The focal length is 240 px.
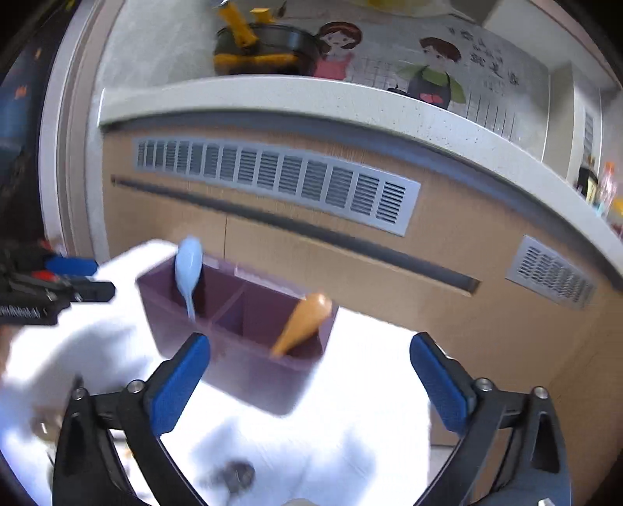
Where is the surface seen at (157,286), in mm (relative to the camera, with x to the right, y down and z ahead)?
(-161, 24, 216)

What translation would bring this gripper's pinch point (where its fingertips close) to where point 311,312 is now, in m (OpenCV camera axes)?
(0.000, 0.007, 0.085)

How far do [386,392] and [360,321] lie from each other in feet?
0.442

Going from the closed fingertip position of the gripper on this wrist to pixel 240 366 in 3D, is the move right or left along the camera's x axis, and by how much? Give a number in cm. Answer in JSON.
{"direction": "left", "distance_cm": 5.8}

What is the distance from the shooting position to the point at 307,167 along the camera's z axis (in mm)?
326

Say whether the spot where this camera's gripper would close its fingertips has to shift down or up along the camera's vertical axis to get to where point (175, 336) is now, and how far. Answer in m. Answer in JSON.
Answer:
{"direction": "down", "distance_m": 0.031}

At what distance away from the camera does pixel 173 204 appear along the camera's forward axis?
427mm

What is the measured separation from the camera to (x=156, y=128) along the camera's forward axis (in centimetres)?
36.7

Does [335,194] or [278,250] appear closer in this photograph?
[335,194]

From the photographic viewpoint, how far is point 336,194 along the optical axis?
1.085 feet

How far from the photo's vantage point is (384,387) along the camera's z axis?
0.264m

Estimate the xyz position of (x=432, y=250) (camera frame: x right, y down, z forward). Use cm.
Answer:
(18.0, -2.0, 32.0)

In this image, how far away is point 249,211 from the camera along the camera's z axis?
39.1 centimetres

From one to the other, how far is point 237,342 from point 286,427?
0.117 meters

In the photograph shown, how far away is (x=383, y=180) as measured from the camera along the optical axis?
0.303 m

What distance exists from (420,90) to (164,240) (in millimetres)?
939

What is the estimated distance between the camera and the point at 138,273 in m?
0.343

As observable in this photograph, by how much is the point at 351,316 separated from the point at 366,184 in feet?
0.681

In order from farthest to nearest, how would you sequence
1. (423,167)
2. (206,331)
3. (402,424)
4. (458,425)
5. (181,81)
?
(181,81) > (423,167) > (402,424) > (206,331) > (458,425)

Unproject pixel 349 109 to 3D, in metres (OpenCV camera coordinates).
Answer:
(0.050, -0.195, 0.255)

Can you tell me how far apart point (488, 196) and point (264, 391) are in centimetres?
36.8

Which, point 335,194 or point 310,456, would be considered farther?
point 335,194

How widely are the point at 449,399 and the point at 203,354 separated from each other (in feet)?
0.348

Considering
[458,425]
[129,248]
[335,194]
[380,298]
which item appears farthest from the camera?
[129,248]

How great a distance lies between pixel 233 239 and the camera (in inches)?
16.38

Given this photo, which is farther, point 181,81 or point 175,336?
point 181,81

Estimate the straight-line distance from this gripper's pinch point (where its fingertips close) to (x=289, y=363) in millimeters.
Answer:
48
